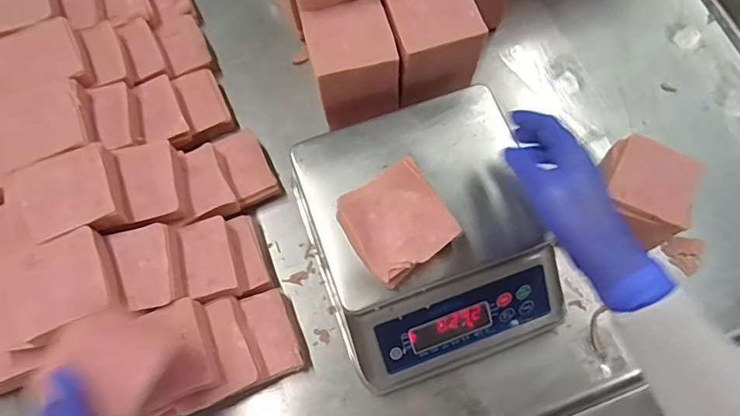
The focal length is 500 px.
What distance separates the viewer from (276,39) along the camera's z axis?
72.3cm

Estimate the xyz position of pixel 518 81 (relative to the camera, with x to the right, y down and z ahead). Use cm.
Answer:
(20.5, -17.4, 68.4)

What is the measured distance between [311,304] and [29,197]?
316 mm

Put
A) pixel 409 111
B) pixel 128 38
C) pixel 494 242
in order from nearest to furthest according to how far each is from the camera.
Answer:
1. pixel 494 242
2. pixel 409 111
3. pixel 128 38

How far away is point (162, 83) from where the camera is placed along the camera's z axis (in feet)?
2.070

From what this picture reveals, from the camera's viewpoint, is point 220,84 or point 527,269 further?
point 220,84

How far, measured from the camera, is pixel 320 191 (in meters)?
0.502

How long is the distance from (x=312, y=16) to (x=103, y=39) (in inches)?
11.58

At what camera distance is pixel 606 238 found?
365mm

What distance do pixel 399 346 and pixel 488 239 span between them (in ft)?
0.460

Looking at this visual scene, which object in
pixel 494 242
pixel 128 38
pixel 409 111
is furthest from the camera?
pixel 128 38

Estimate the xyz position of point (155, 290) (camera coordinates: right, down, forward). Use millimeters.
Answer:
(-218, 84, 505)

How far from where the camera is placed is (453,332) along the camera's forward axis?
20.13 inches

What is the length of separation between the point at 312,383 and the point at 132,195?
0.934 feet

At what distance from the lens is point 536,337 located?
567mm

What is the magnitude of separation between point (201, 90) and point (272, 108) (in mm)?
95

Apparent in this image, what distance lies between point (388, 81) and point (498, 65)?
0.226 m

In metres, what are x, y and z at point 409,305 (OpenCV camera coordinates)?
(0.038, 0.095, 0.485)

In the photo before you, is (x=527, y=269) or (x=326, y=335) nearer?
(x=527, y=269)

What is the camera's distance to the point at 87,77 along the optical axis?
0.597m

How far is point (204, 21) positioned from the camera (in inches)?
28.93

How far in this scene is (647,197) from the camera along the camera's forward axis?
53.5cm
